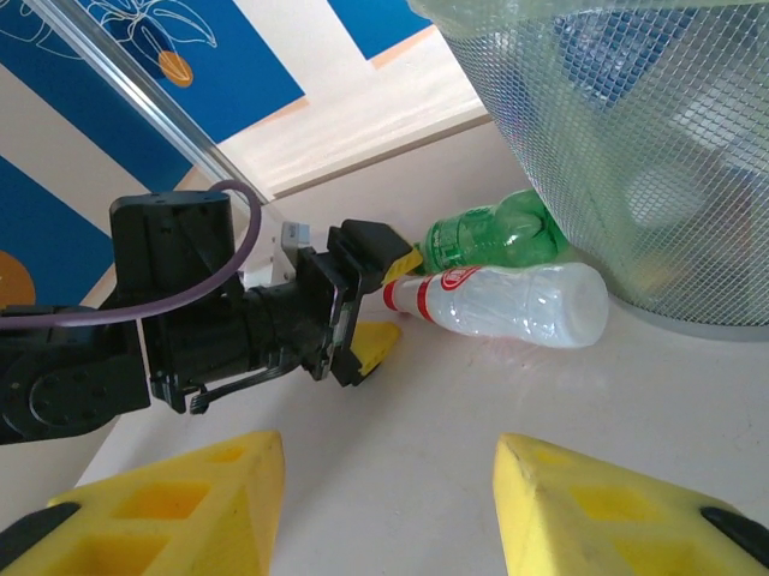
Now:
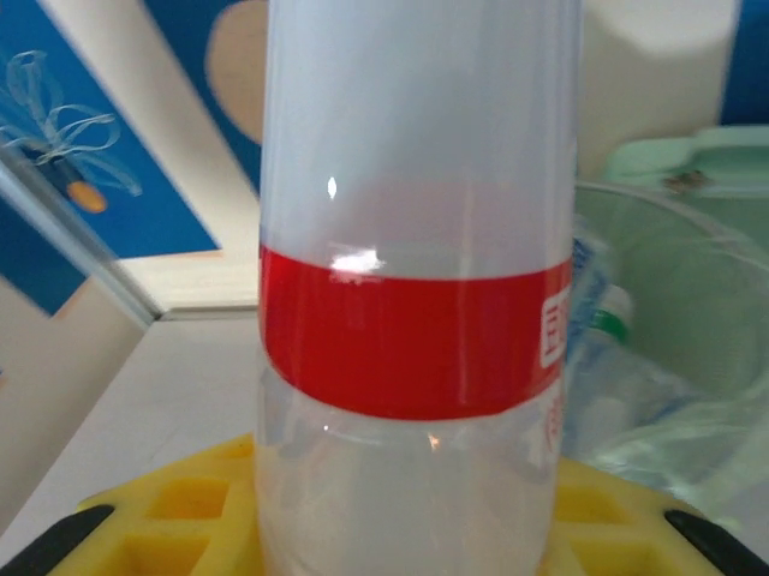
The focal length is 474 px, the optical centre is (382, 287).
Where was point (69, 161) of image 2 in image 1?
[153, 24]
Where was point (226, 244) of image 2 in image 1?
[310, 85]
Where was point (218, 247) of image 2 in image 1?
[304, 94]
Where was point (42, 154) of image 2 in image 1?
[130, 22]
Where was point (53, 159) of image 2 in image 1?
[139, 24]
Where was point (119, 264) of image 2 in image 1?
[219, 150]
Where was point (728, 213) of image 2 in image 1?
out of view
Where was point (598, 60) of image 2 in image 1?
out of view
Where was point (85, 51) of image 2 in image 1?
out of view
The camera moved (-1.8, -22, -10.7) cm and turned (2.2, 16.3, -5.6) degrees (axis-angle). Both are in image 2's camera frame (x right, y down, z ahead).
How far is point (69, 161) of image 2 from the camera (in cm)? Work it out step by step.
Match in image 1: (153, 24)
Lens distortion: small
With the camera's turn undone = (153, 24) rotated by (-2.2, -16.3, 5.6) degrees = (-3, -33)
Parallax in y = -33 − 161 = -194 px
Pixels from centre = -33 − 287 = -320 px
Depth = (focal length × move down − pixels from centre × move ahead) / parallax = (474 × (-22) − (-320) × (-10.7)) / (-194) = (-10428 − 3424) / (-194) = -13852 / (-194) = 71.4 cm
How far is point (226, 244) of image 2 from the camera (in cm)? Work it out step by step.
Match in image 1: (310, 85)
Lens distortion: small
With the camera's turn undone = (310, 85) rotated by (-2.2, -16.3, 5.6) degrees = (186, 77)
Parallax in y = 77 − 244 = -167 px
Pixels from centre = 77 − 287 = -210 px
Depth = (focal length × move down − pixels from centre × move ahead) / parallax = (474 × (-22) − (-210) × (-10.7)) / (-167) = (-10428 − 2247) / (-167) = -12675 / (-167) = 75.9 cm
